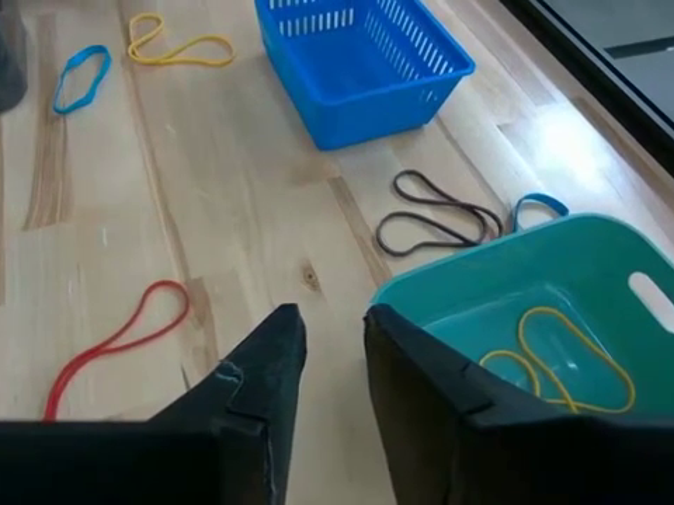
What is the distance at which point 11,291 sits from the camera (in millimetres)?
245

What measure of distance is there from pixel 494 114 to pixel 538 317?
17.2cm

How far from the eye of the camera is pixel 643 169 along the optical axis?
348mm

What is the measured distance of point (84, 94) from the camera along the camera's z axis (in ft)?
1.08

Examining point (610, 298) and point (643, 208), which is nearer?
point (610, 298)

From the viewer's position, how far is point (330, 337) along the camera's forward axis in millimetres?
254

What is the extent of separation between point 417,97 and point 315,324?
162 millimetres

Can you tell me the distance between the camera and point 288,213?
0.29 meters

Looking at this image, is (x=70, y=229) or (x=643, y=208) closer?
(x=70, y=229)

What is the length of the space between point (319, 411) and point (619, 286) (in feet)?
0.56

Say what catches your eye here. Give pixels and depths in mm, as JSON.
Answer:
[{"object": "teal basket", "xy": [551, 316], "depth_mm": 272}]

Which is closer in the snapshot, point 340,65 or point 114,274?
point 114,274

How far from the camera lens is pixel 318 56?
14.78 inches

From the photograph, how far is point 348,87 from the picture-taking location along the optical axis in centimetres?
36.1

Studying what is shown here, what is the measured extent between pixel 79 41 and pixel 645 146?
1.495ft

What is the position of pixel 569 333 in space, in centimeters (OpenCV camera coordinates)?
(13.0, 4.5, 26.8)

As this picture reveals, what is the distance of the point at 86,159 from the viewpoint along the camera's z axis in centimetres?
29.9

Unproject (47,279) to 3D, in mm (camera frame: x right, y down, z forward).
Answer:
(-169, 16, 251)
